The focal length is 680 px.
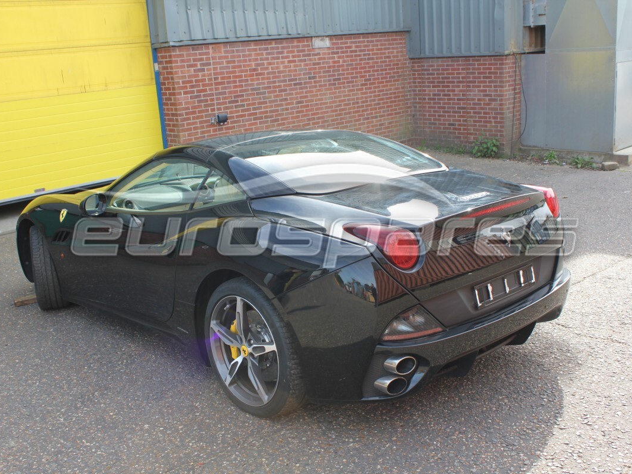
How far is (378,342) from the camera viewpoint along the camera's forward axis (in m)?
3.09

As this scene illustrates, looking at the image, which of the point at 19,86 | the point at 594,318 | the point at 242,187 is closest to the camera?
the point at 242,187

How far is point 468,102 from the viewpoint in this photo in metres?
11.4

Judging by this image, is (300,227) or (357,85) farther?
(357,85)

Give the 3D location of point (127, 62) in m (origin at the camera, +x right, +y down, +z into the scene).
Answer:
(-2.55, -2.36, 9.15)

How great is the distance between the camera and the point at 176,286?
387cm

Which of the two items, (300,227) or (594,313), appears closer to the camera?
(300,227)

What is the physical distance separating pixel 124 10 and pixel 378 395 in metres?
7.49

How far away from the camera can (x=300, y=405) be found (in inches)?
132

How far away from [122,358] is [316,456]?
5.76ft

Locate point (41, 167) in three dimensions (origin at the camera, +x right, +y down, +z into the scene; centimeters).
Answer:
(-347, -87, 854)

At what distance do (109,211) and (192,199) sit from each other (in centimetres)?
77

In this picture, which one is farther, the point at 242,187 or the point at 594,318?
the point at 594,318

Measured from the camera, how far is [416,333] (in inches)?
123

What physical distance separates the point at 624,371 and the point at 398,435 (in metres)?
1.41

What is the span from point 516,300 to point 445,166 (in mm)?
1237

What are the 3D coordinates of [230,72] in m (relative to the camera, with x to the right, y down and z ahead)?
(-1.22, -2.35, 9.68)

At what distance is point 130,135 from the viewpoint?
9.38 metres

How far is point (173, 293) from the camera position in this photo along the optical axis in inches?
154

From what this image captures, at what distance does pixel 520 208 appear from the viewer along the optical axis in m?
3.54

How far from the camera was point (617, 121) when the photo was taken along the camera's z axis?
10.1 m

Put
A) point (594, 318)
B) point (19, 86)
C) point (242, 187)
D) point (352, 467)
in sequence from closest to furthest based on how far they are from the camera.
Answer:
point (352, 467) < point (242, 187) < point (594, 318) < point (19, 86)

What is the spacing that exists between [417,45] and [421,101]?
97cm
